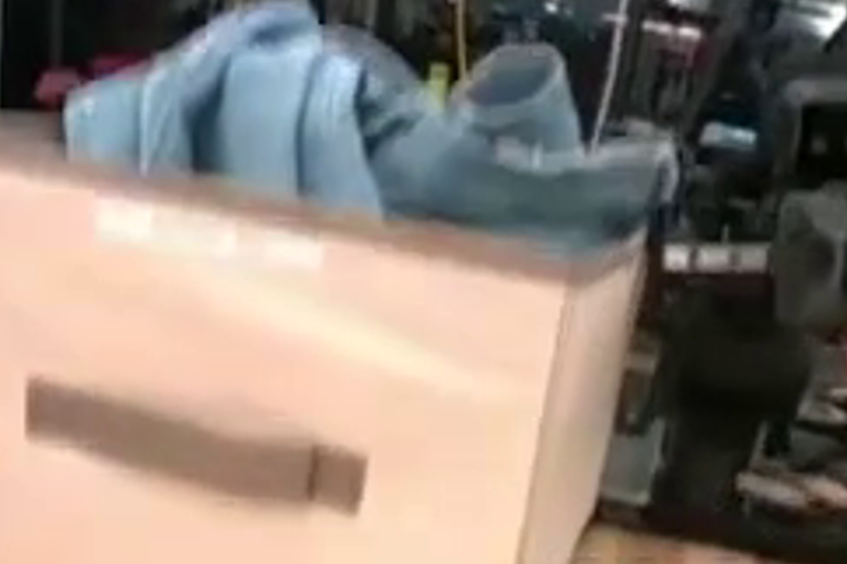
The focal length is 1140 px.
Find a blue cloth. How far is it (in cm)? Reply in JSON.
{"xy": [281, 103], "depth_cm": 48.9}
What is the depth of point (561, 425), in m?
0.471
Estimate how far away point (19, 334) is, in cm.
47.1
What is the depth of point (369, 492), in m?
0.453
